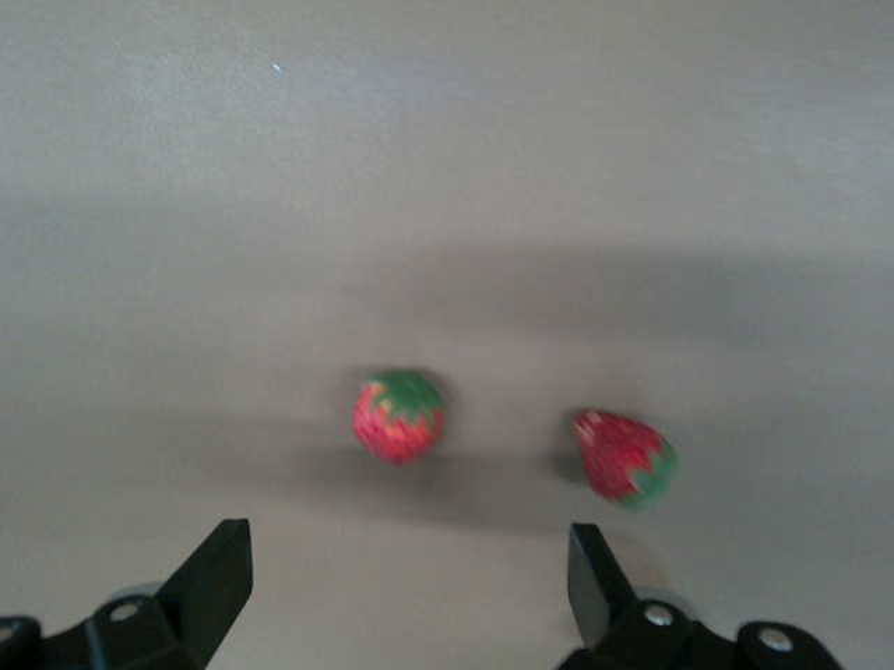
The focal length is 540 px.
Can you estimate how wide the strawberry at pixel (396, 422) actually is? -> 3.0 centimeters wide.
